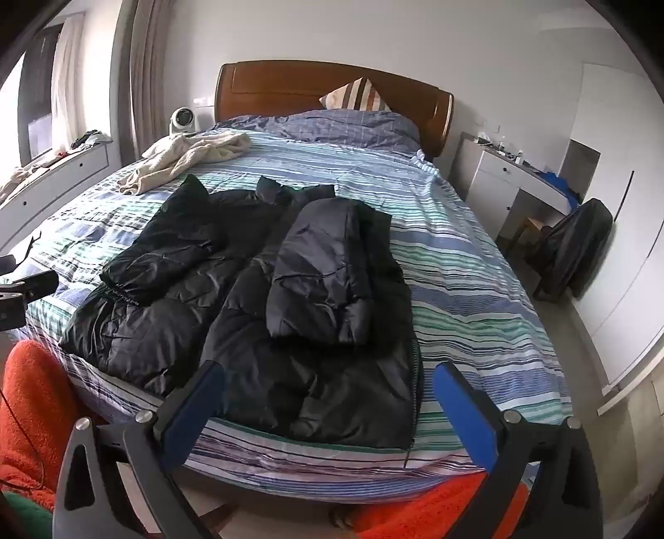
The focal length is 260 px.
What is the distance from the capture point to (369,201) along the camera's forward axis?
722mm

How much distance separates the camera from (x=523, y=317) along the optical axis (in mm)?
423

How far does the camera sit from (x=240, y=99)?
4.964 feet

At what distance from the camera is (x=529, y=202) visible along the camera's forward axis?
1.53m

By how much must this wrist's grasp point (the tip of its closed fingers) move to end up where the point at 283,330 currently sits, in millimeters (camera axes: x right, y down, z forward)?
(-42, 2, 103)

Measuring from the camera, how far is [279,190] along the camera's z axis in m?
0.60

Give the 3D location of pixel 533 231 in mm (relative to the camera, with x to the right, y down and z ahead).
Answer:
(1590, -443, 1485)

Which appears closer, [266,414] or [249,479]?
[266,414]

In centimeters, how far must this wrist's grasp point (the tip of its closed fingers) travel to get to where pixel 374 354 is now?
11.9

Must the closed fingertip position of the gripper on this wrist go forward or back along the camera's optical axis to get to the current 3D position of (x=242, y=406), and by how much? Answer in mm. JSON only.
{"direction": "forward", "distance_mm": 55}

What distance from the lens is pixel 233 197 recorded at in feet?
1.87

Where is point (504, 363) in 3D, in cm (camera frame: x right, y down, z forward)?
(28.0, 12.0, 32.4)

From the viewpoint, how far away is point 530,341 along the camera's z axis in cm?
36.7

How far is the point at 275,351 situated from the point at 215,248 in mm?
230

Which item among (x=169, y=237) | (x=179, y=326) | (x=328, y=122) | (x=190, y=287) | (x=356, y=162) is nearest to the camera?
(x=179, y=326)

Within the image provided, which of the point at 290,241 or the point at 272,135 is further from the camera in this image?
the point at 272,135

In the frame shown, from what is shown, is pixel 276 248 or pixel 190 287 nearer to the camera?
pixel 190 287

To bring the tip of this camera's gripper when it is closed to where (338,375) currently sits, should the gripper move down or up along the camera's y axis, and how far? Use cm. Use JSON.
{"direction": "down", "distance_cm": 4.1}

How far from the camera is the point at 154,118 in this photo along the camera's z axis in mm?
1606

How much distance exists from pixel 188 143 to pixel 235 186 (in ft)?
1.49

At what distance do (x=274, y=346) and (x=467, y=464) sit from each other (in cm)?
26.0

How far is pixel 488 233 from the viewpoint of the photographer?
168.2 cm

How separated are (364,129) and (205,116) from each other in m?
1.49

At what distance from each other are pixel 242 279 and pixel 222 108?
2.05 metres

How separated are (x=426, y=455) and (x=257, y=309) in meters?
0.25

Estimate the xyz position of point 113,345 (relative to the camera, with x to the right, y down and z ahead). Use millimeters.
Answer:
(-235, 63, 203)

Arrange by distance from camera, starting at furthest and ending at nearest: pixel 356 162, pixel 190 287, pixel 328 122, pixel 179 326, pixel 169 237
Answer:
pixel 328 122
pixel 356 162
pixel 169 237
pixel 190 287
pixel 179 326
